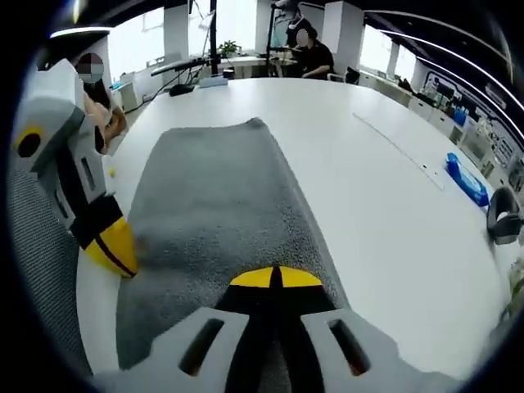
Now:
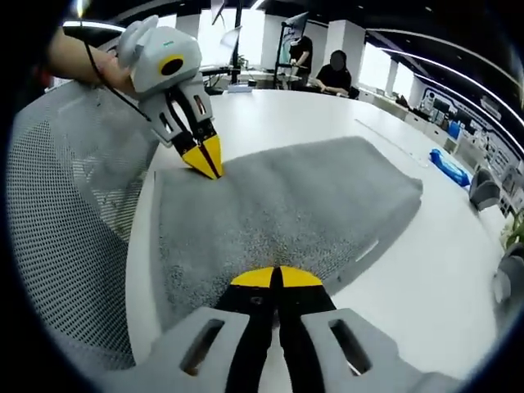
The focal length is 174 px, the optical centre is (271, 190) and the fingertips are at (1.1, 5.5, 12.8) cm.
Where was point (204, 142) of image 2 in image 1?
[102, 235]
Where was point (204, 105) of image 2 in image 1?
[92, 174]
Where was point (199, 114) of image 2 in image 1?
[89, 190]
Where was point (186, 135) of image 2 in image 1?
[80, 223]
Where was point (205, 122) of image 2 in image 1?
[100, 202]
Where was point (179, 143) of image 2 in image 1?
[78, 235]
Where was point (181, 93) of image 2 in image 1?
[70, 156]
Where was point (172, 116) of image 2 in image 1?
[63, 195]
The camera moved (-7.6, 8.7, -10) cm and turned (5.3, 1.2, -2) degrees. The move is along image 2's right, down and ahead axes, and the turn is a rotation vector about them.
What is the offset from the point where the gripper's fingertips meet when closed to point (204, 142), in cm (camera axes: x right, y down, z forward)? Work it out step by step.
In image 1: (102, 235)
Lens distortion: too large to triangulate
Estimated depth ≈ 18.0 cm
Right of the camera ≈ -7.5 cm
Down from the camera ≈ -5.4 cm
From the fingertips = (right, down, depth) - fingertips = (-7.5, -5.4, 18.0) - (1.1, 5.5, 12.8) = (-8.6, -10.9, 5.2) cm
Between the fingers? no
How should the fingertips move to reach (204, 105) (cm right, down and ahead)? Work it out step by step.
In image 1: (92, 174)
Lens distortion: too large to triangulate
Estimated depth ≈ 17.5 cm
Right of the camera ≈ -7.9 cm
Down from the camera ≈ -10.0 cm
From the fingertips = (right, down, depth) - fingertips = (-7.9, -10.0, 17.5) - (1.1, 5.5, 12.8) = (-9.0, -15.5, 4.7) cm
Between the fingers? no
